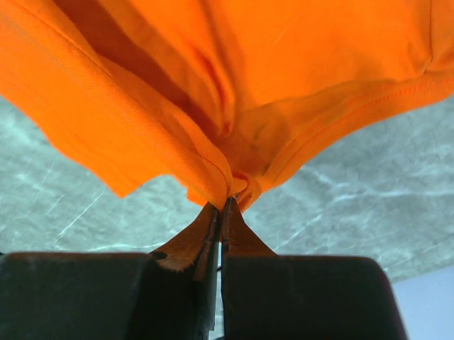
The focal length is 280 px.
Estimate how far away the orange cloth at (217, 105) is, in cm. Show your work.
Real size ≈ 26.0 cm
Edges: (15, 105), (424, 105)
Size in pixels = 424 - 15 = 409 px
Depth = focal length × real size / size in pixels = 280 × 26.0 / 409 = 17.8 cm
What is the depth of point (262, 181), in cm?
20.9
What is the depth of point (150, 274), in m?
0.036
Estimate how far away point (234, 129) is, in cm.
18.9
